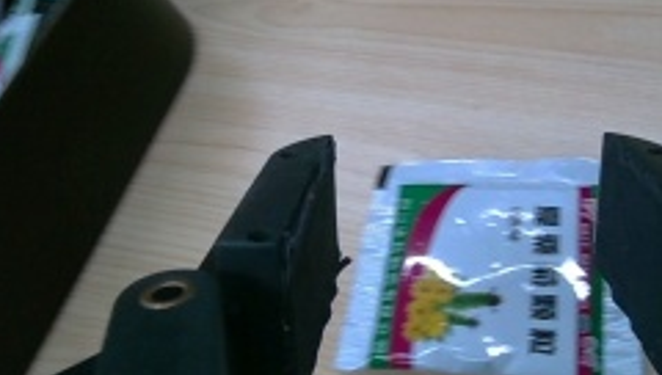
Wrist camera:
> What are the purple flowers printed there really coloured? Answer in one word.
Yellow.
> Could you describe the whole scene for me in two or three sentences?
Two black gripper jaws reach over a pale wood-grain surface, with a shiny packet lying between them. The packet has green and red bands, dark printed characters and a picture of yellow flowers. A large dark object with a rounded corner fills the left side of the view.
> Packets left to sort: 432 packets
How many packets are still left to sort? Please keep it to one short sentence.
There are 432 packets left to sort.
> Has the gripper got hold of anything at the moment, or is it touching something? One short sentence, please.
Its jaws are open around a shiny printed packet, but it doesn't clearly have a grip on it.
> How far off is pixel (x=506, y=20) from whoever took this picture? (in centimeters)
about 21.6 cm
